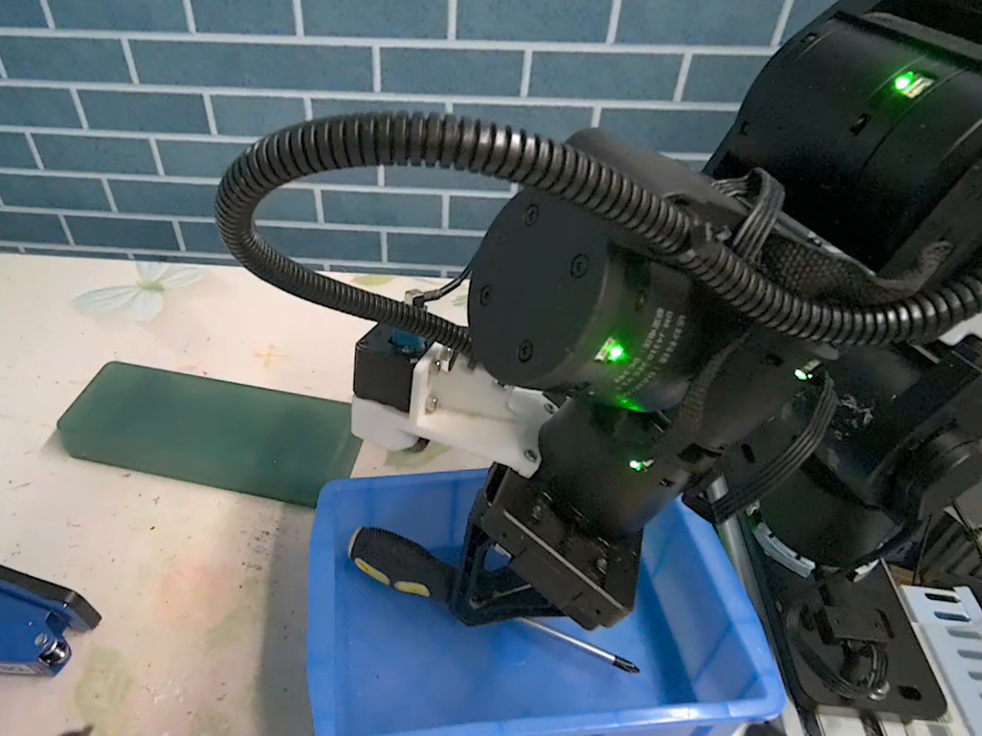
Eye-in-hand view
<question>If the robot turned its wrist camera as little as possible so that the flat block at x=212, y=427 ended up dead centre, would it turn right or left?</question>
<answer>left</answer>
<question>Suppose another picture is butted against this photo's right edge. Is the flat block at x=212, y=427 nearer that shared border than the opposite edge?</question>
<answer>no</answer>
